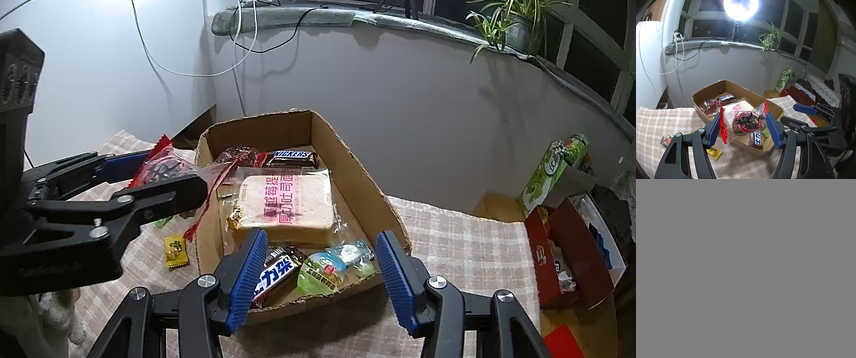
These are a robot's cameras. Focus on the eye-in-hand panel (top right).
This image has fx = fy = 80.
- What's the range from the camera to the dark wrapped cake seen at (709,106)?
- Roughly 23.7 centimetres from the viewpoint.
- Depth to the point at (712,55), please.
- I'd say 51.7 centimetres.
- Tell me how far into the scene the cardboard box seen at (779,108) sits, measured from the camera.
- Estimated at 25.9 centimetres.
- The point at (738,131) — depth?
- 9.3 centimetres.
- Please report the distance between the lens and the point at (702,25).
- I'd say 84.3 centimetres.
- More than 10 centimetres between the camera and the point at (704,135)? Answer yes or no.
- No.
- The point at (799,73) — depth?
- The camera is 96.2 centimetres from the point at (799,73).
